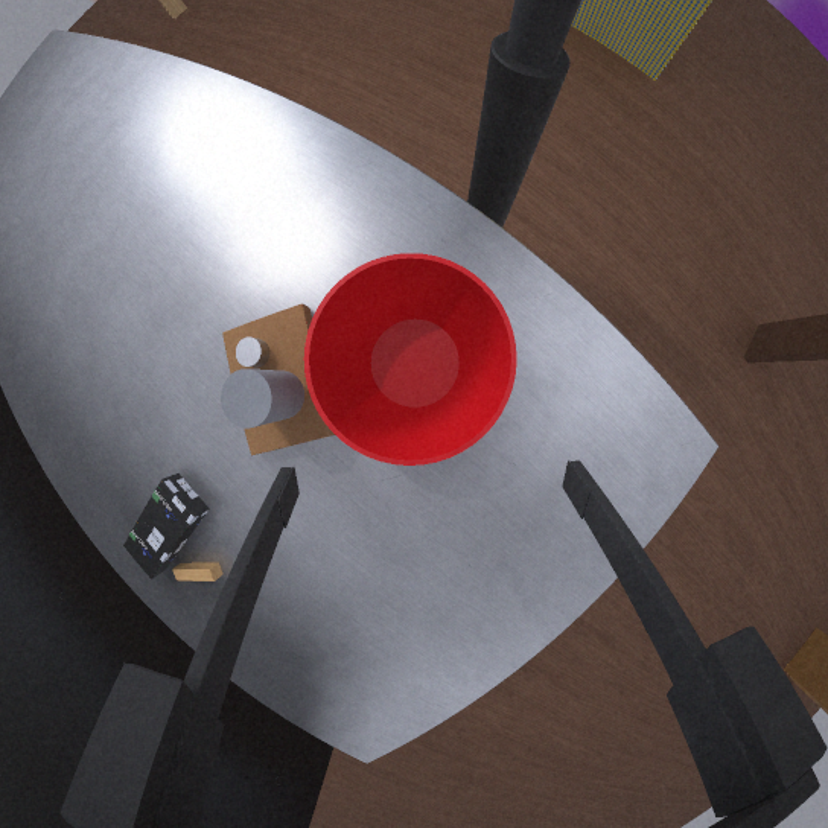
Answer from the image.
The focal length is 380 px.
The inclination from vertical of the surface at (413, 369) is 90°.
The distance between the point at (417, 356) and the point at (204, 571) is 30.7 centimeters.
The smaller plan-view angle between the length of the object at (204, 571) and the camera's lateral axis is 12°.
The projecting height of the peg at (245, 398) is 6.6 centimeters.
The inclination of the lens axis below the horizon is 84°.
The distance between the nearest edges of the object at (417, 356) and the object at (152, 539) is 18.7 centimeters.
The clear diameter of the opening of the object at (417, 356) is 13.4 centimeters.
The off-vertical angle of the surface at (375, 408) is 33°.
